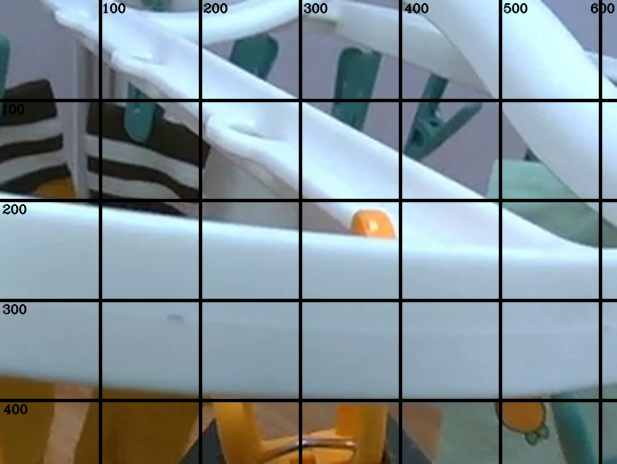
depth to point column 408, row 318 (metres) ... 0.09
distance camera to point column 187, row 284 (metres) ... 0.08
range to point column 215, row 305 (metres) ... 0.08
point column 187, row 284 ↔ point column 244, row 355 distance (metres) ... 0.01
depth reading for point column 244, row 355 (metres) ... 0.08
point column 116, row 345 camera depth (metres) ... 0.08
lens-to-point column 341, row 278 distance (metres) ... 0.08
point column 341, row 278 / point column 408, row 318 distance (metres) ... 0.01
